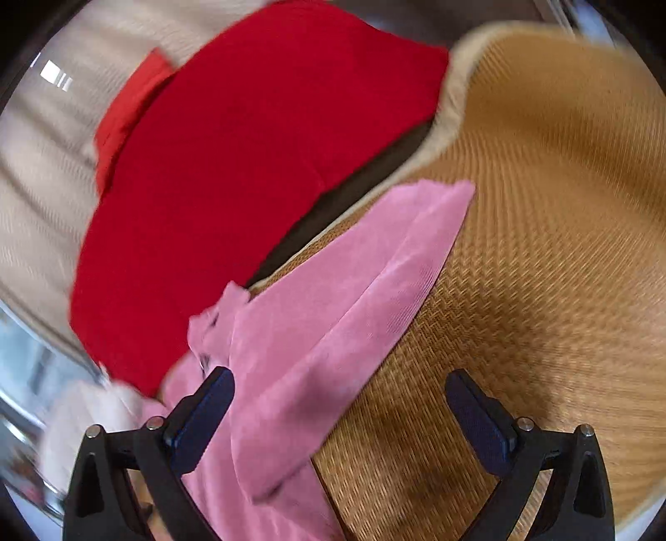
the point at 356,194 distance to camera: 0.394 meters
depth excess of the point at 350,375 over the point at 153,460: 0.146 meters
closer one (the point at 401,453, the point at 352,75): the point at 401,453
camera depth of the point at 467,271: 0.200 meters
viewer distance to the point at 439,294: 0.205 meters
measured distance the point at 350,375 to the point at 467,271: 0.130 meters
